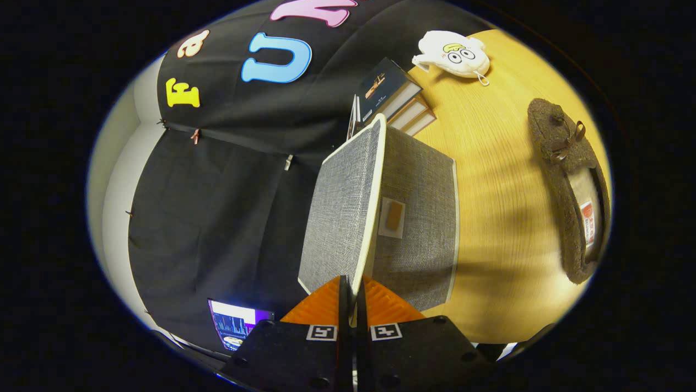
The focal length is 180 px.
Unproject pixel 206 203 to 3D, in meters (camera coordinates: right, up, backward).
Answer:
(-0.784, -0.038, -0.779)

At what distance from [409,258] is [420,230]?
0.124 ft

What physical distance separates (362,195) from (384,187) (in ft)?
0.10

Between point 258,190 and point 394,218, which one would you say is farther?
point 258,190

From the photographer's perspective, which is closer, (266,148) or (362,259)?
(362,259)

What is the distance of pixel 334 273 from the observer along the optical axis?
0.16 metres

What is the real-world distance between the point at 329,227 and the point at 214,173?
99.7 centimetres

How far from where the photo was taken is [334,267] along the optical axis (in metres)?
0.17

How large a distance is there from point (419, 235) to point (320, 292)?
0.13 m

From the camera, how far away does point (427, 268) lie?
7.24 inches

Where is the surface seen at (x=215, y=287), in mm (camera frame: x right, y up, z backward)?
(-735, -561, -661)

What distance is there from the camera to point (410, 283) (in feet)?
0.55

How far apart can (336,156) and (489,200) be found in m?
0.24

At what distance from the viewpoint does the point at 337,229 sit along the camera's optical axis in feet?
0.62

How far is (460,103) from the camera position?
10.57 inches

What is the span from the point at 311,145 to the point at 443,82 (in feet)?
2.75

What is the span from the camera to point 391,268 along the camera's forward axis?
6.33 inches

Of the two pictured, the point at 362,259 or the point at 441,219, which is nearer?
the point at 362,259

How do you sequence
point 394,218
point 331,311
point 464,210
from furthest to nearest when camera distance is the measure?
1. point 464,210
2. point 394,218
3. point 331,311

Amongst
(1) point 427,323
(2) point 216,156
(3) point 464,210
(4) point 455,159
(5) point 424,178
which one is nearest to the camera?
(1) point 427,323

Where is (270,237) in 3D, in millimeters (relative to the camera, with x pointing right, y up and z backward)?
(-421, -256, -895)

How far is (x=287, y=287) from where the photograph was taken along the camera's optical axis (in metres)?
0.85

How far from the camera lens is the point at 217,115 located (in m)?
0.72
